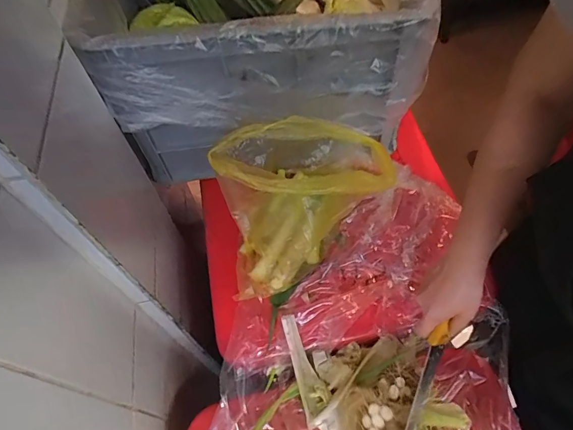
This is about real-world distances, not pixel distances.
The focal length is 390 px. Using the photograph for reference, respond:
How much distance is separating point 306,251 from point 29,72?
42.3 centimetres

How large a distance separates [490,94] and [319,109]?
5.905 feet

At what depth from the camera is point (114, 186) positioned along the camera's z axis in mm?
757

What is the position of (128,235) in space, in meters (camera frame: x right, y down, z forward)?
(-0.330, 0.044, 0.851)

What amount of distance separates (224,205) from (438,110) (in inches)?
61.80

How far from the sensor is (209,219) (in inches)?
31.76

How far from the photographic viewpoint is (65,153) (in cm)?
65.6

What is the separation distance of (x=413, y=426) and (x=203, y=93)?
1.802 ft

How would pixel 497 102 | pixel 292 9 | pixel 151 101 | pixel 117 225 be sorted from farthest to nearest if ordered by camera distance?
1. pixel 497 102
2. pixel 117 225
3. pixel 292 9
4. pixel 151 101

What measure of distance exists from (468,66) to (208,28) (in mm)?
1758

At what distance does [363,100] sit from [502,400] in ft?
1.67

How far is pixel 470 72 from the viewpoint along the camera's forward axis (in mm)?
1944

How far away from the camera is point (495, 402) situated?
0.56m

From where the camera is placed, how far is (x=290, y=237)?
0.64 m

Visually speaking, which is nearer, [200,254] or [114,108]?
[114,108]

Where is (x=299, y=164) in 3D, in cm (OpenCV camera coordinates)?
(2.4, -8.8, 69.2)

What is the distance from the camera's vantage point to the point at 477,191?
0.45 meters

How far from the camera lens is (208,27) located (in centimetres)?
55.7

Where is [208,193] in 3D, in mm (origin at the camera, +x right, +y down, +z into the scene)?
(-159, -44, 823)

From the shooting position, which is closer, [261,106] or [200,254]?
[261,106]

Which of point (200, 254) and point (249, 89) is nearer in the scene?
point (249, 89)

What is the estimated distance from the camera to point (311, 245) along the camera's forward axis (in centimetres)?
61.7

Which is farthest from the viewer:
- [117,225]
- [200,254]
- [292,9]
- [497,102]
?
[497,102]
